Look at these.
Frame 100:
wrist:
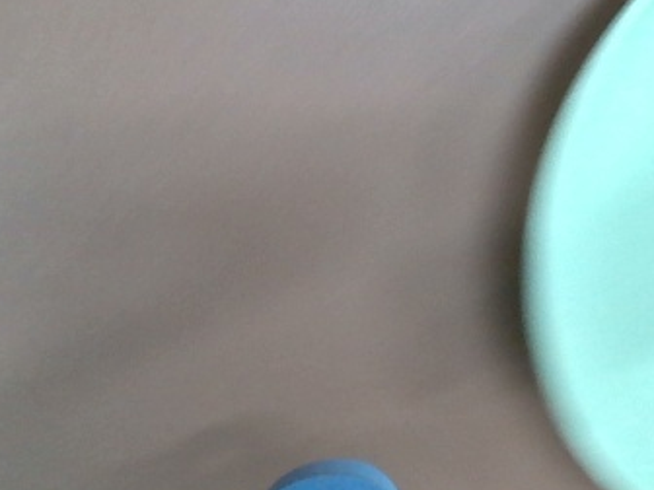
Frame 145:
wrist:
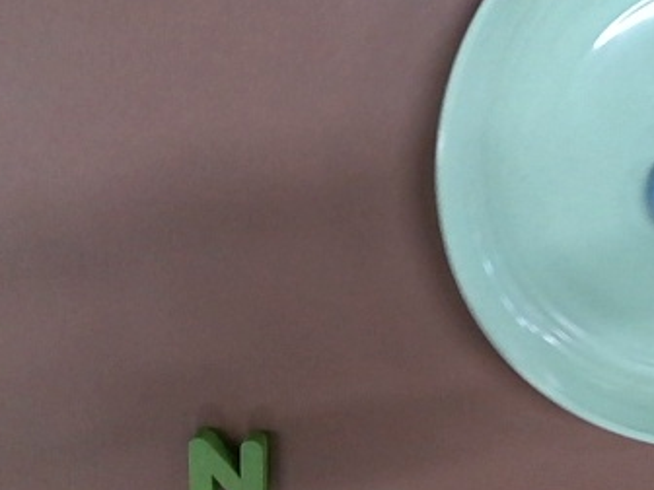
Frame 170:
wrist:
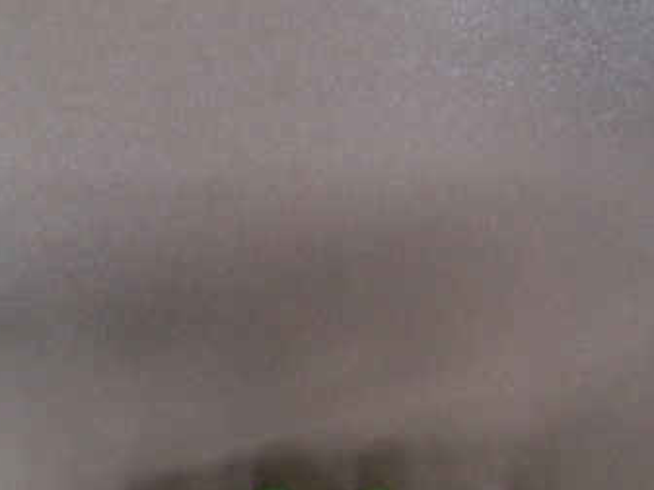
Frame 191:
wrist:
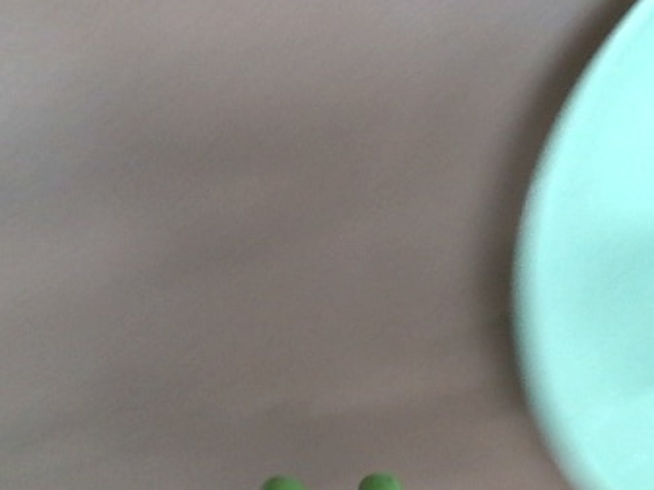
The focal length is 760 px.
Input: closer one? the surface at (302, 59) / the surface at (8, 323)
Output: The surface at (302, 59)
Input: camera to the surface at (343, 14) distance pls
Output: Around 19.0 centimeters
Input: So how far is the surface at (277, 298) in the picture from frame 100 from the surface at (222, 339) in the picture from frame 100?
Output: Around 2.0 centimeters
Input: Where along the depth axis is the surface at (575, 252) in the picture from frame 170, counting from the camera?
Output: Around 13.5 centimeters
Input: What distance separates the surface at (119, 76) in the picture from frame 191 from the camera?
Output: Around 20.1 centimeters
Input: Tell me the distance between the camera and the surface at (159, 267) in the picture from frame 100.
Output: Around 21.3 centimeters
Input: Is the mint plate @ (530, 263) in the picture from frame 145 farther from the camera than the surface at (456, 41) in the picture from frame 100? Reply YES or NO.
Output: YES
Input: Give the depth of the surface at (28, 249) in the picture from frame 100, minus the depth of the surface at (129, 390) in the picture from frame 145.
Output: -8.6 centimeters
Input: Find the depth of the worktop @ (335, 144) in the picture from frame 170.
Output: Around 13.6 centimeters
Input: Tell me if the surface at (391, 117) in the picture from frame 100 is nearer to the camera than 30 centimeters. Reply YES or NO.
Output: YES
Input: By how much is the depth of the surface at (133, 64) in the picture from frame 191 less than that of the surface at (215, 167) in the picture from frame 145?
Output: 7.3 centimeters
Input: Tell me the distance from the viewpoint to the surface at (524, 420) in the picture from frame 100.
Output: Around 22.6 centimeters
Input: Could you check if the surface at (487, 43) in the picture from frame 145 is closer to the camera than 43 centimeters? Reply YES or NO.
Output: YES
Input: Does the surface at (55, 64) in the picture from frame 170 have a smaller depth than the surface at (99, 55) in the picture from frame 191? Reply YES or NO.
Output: YES
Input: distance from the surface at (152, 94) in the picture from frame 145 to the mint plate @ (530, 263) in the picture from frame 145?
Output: Around 14.5 centimeters
